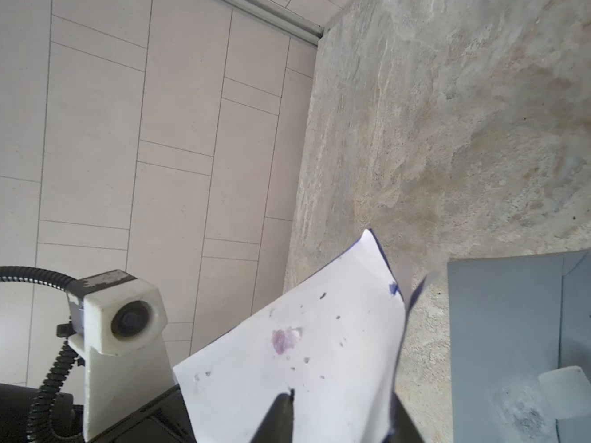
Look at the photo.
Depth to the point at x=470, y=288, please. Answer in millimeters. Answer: 249 mm
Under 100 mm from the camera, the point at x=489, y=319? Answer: nope
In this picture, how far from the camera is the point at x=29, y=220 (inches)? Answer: 22.2 in
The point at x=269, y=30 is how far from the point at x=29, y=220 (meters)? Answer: 0.550 m
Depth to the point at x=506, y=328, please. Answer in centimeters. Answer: 21.6 cm
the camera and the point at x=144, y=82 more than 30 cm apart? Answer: yep
